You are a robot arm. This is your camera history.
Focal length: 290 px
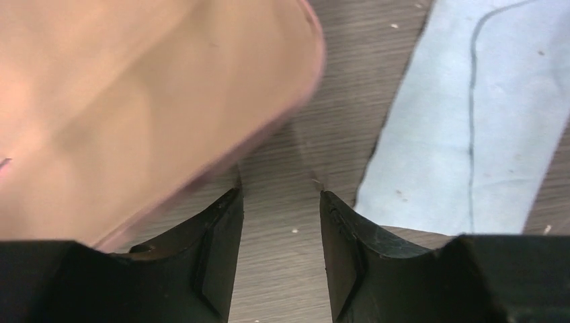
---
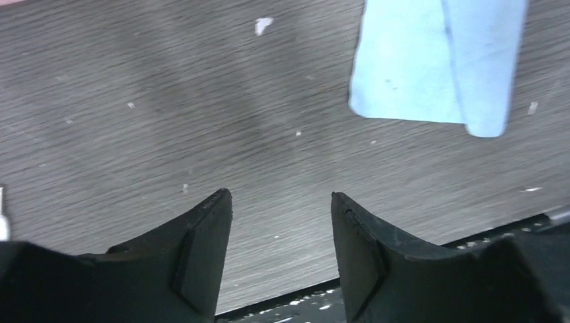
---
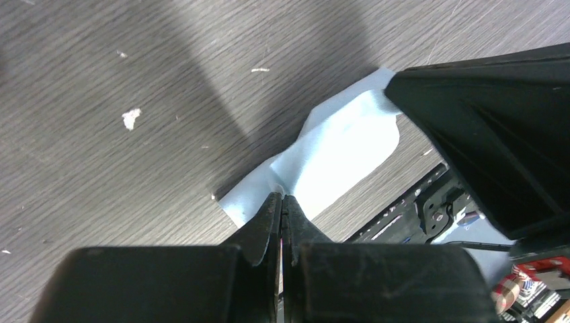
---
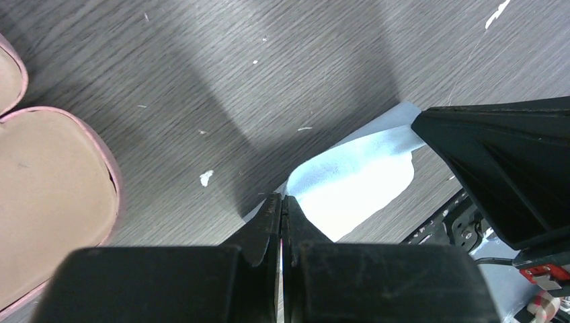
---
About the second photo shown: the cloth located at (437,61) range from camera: 17.0cm.
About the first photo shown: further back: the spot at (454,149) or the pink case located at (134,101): The spot at (454,149).
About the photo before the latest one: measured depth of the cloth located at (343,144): 17.6cm.
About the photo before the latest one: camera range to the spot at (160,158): 14.4cm.
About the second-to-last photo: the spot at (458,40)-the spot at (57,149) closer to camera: The spot at (57,149).
